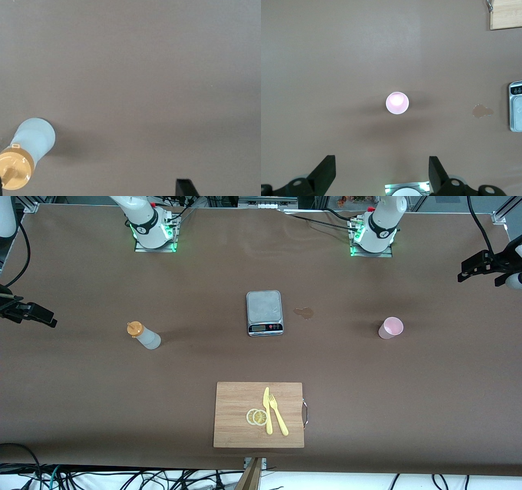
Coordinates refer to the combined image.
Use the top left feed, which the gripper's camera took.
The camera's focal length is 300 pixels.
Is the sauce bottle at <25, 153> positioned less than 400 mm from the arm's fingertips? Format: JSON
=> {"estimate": true}
